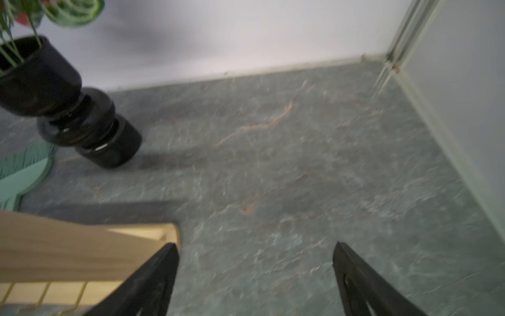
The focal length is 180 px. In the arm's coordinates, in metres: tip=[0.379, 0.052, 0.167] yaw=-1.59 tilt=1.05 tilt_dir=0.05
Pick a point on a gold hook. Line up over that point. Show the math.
Gold hook: pixel (81, 293)
Spot straight below the gripper: (270, 268)
Offset right in the image ~ -0.235 m
Offset up in the image ~ -0.026 m
Image right, in the arm's axes = (cos(yaw), sin(yaw)) = (cos(-1.59), sin(-1.59)) = (-0.019, -1.000)
Image up, in the arm's axes = (-sin(yaw), cos(yaw)) = (1.000, -0.019)
Move = offset right * image right + offset up * image up = -0.235 * (-0.019, -1.000) + (-0.026) * (1.000, -0.019) = (-0.022, 0.235) m
Target = tip + move = (0.379, 0.052) + (-0.022, 0.235) = (0.357, 0.287) m
Length of the move = sqrt((-0.022)**2 + 0.235**2) = 0.236 m
Already lined up (within 0.02 m)? 0.236 >= 0.02, so no
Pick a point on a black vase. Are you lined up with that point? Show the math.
Black vase: pixel (62, 101)
Spot straight below the gripper: (270, 268)
Offset right in the image ~ -0.257 m
Offset up in the image ~ 0.168 m
Image right, in the arm's axes = (cos(yaw), sin(yaw)) = (cos(-1.59), sin(-1.59)) = (-0.019, -1.000)
Image up, in the arm's axes = (-sin(yaw), cos(yaw)) = (1.000, -0.019)
Move = offset right * image right + offset up * image up = -0.257 * (-0.019, -1.000) + 0.168 * (1.000, -0.019) = (0.173, 0.254) m
Target = tip + move = (0.379, 0.052) + (0.173, 0.254) = (0.552, 0.306) m
Length of the move = sqrt(0.173**2 + 0.254**2) = 0.307 m
Lined up (within 0.02 m)? 0.307 >= 0.02, so no
